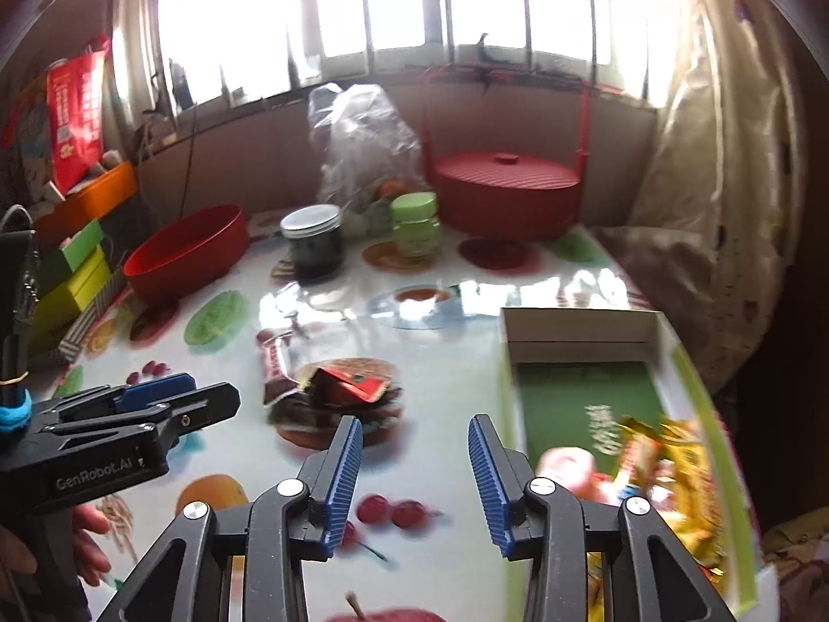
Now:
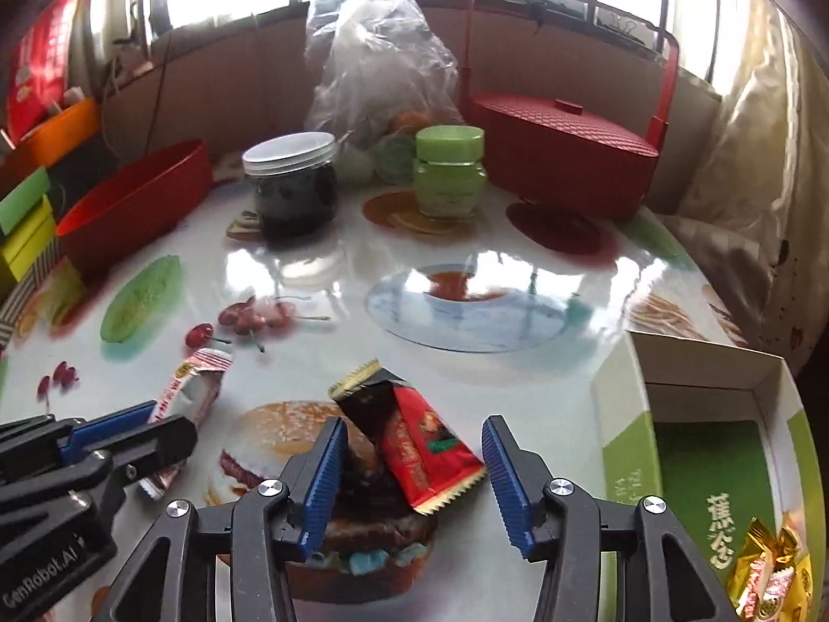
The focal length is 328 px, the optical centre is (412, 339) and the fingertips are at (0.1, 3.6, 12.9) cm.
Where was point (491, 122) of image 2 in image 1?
[444, 184]
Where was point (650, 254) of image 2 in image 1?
[568, 261]
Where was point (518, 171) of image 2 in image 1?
[465, 217]
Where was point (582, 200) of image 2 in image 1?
[514, 230]
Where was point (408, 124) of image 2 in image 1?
[388, 193]
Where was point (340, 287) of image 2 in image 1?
[351, 310]
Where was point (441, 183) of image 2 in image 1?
[410, 235]
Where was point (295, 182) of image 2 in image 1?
[317, 239]
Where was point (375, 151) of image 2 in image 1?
[367, 214]
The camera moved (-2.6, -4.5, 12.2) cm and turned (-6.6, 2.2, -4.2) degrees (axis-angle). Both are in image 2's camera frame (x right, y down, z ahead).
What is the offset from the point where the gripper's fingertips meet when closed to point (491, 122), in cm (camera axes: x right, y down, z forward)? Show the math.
Match in image 1: (444, 184)
Lens distortion: too large to triangulate
Depth ≈ 24.0 cm
Right of the camera ≈ 7.1 cm
Down from the camera ≈ -19.3 cm
From the fingertips = (right, down, depth) - fingertips = (7.1, -19.3, 24.0) - (0.1, 3.6, 12.9) = (7.0, -22.9, 11.1) cm
Between the fingers? no
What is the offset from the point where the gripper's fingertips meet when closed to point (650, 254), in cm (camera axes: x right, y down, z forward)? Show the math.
Match in image 1: (568, 261)
Lens distortion: too large to triangulate
Depth ≈ 22.1 cm
Right of the camera ≈ 20.5 cm
Down from the camera ≈ -7.3 cm
From the fingertips = (right, down, depth) - fingertips = (20.5, -7.3, 22.1) - (0.1, 3.6, 12.9) = (20.4, -10.9, 9.2) cm
Between the fingers? no
